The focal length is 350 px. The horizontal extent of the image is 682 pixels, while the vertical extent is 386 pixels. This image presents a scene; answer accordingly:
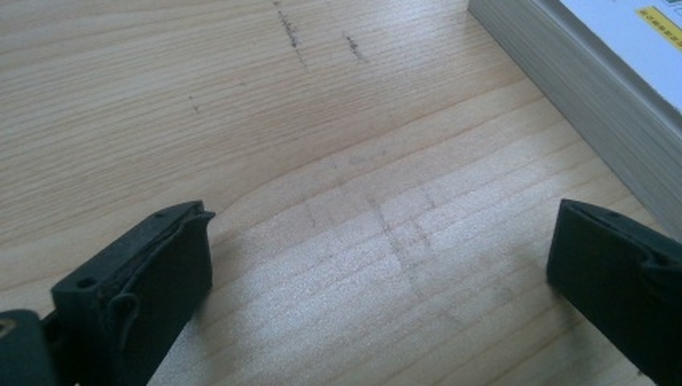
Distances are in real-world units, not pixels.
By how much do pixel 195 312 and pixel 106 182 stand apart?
0.055m

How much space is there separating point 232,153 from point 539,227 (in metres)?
0.100

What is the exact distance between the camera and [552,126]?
120 mm

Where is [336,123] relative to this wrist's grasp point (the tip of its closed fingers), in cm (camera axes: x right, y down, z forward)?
(-1.1, -3.2, 0.8)

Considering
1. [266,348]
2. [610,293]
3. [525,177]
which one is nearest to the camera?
[610,293]

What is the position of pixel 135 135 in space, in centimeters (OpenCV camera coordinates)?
(-7.2, -2.0, 12.1)

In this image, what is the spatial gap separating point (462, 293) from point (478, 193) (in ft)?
0.105

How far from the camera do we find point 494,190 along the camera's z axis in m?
0.110

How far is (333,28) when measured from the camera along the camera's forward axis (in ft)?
0.467

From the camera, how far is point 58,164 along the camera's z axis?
11.6 cm

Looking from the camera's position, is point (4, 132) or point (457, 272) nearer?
point (457, 272)

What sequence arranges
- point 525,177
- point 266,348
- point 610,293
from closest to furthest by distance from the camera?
point 610,293 < point 266,348 < point 525,177

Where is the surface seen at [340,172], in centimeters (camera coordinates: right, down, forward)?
(0.0, -0.7, 11.3)

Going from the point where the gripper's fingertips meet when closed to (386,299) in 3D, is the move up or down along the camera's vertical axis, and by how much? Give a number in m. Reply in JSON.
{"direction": "down", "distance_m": 0.022}

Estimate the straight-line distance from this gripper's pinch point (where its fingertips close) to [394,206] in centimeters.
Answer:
0.9

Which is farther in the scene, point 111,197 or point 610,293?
point 111,197

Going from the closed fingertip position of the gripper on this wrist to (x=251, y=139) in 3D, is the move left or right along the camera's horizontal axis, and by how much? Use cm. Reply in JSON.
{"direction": "left", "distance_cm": 4.0}

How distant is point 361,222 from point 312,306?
0.092 ft

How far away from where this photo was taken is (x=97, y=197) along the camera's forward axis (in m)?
0.111

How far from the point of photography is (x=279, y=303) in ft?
0.316

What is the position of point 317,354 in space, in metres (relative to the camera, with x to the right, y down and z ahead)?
(-0.006, 0.042, 0.090)

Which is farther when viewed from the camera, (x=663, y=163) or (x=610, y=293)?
(x=663, y=163)

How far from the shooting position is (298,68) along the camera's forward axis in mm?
133

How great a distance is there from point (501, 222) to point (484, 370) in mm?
42

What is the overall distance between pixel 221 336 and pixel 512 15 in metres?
0.144

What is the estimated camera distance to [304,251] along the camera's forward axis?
10.2cm

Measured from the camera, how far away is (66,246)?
0.342ft
